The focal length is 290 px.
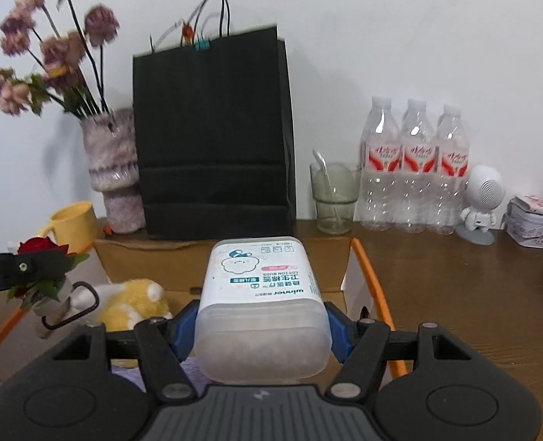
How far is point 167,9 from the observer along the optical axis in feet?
1.428

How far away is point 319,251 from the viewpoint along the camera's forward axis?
1.019 ft

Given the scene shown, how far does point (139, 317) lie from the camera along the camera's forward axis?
0.219 metres

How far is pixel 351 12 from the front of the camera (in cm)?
38.8

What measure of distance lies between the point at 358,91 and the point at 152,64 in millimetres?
349

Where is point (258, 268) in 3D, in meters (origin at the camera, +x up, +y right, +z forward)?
(-0.021, -0.006, 0.127)

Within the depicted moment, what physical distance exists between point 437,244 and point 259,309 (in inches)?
16.98

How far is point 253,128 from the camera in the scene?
15.54 inches

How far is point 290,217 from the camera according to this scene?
44.4 cm

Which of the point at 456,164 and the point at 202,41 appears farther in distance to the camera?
the point at 456,164

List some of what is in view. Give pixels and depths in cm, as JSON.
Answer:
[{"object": "table", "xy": [493, 288], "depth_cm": 30.3}, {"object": "cardboard box", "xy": [366, 265], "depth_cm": 25.1}]

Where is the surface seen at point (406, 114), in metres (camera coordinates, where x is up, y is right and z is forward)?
(0.185, 0.232, 0.433)

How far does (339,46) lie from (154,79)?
1.033 ft

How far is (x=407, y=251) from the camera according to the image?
0.417 metres

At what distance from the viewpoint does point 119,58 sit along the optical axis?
492 mm

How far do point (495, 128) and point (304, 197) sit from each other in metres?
0.413

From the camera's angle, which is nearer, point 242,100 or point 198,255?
point 198,255

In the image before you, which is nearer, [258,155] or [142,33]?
[258,155]
